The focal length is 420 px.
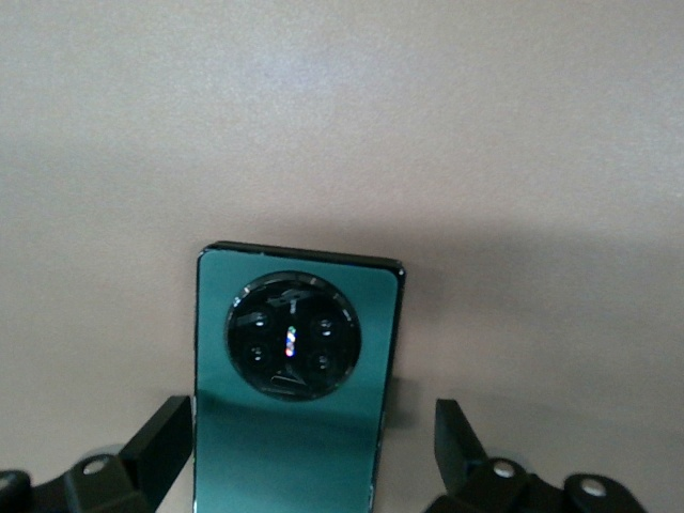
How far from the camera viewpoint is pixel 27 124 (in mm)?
146

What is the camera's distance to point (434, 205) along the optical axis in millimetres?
141

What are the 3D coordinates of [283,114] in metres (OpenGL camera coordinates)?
(-0.021, 0.048, -0.139)

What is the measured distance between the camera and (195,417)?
0.502 feet

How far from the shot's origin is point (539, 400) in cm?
15.4

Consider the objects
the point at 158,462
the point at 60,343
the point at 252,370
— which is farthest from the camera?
the point at 60,343

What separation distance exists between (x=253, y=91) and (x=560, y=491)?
0.146 m

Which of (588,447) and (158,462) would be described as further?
(588,447)

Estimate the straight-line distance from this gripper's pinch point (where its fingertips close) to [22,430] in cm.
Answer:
12.6

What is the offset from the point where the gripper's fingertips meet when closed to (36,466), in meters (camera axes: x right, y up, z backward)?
(-0.121, -0.030, -0.012)

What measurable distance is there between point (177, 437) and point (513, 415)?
0.397 feet

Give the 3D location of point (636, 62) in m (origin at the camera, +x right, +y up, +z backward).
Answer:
(0.091, 0.061, -0.128)

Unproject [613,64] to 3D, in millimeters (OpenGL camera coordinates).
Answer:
(84, 61, -128)

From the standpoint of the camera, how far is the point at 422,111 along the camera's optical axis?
0.135 metres

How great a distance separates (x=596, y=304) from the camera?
145mm

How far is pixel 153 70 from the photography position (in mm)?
139

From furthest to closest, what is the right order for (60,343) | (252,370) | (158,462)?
1. (60,343)
2. (252,370)
3. (158,462)

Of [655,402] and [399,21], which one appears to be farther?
[655,402]

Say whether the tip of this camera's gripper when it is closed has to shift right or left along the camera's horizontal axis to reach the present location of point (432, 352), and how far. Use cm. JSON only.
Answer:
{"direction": "right", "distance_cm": 4.3}

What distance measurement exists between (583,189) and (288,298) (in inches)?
4.12

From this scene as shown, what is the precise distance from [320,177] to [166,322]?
8.1cm

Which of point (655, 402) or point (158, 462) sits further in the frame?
point (655, 402)

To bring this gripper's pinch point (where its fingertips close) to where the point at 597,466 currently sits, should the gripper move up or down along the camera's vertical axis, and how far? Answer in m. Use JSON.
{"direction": "down", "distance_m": 0.021}

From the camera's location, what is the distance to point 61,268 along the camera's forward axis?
0.157 m

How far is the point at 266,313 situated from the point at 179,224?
0.047 m

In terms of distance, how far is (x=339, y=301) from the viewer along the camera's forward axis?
0.448 feet

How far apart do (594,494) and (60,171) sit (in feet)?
0.623
